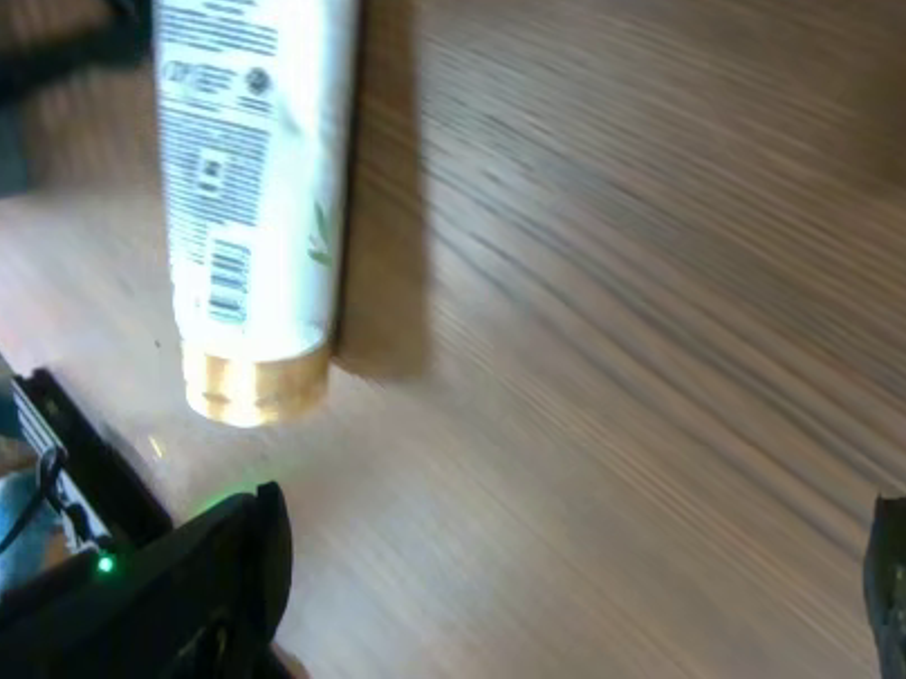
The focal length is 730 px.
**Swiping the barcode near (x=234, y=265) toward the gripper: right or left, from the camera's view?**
right

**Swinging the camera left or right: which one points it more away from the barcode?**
right

